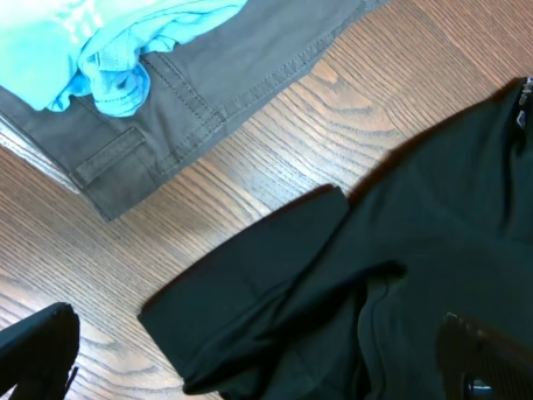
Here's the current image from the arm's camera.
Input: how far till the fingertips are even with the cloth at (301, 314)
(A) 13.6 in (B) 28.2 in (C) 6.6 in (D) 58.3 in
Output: (C)
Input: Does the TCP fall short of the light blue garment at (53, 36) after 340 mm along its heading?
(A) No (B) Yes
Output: (A)
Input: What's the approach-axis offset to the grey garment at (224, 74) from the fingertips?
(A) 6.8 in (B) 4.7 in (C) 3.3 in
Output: (A)
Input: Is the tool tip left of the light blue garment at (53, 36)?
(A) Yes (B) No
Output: (B)
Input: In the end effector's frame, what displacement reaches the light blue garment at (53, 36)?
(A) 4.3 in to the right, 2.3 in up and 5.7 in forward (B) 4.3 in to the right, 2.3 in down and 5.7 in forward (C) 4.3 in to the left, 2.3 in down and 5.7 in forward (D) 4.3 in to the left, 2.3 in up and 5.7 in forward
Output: (D)
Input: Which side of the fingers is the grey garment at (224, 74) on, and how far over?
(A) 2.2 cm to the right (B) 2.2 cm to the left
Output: (B)
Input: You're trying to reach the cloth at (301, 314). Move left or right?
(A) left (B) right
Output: (B)
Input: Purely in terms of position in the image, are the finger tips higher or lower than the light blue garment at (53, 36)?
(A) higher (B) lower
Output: (B)
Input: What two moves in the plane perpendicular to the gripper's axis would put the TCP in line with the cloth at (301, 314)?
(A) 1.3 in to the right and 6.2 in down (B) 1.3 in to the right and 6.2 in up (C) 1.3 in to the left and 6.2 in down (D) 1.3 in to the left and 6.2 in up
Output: (A)
